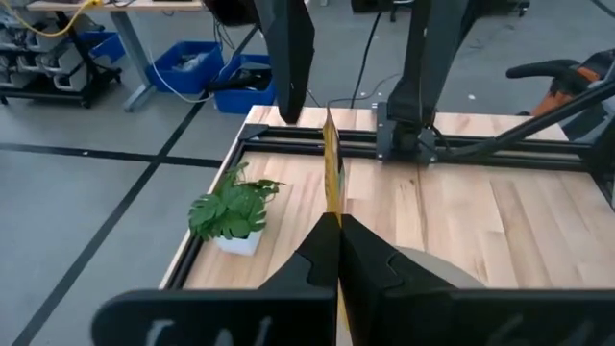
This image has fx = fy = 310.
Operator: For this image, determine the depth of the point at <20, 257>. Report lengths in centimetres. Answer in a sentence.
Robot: The point at <20, 257> is at a depth of 157.8 cm.
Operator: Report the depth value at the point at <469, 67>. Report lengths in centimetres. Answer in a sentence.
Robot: The camera sees the point at <469, 67> at a depth of 261.6 cm.
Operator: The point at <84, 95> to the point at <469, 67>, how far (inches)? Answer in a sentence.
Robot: The direct distance between the point at <84, 95> and the point at <469, 67> works out to 126.6 in.
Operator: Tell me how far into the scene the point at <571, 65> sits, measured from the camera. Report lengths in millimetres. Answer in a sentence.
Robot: The camera sees the point at <571, 65> at a depth of 1600 mm.
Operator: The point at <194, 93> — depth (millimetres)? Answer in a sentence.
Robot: The distance from the camera to the point at <194, 93> is 2545 mm.
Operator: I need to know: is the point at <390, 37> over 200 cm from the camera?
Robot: Yes
